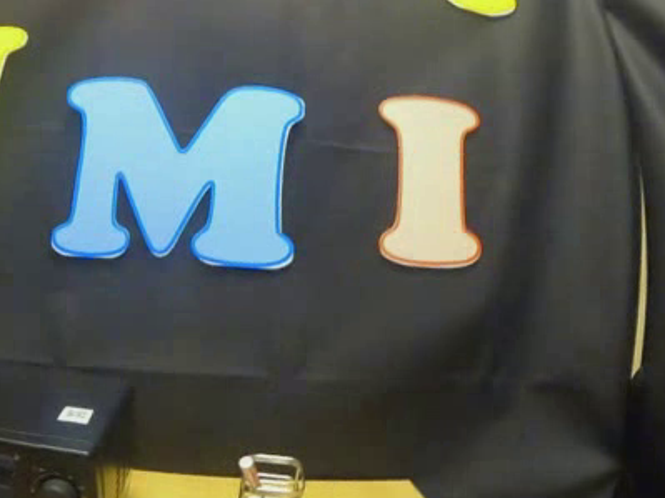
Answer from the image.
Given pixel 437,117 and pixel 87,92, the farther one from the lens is pixel 437,117.
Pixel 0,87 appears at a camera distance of 67.5cm.
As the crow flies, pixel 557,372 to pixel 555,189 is 34.5cm.
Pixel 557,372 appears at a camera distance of 81.7cm.
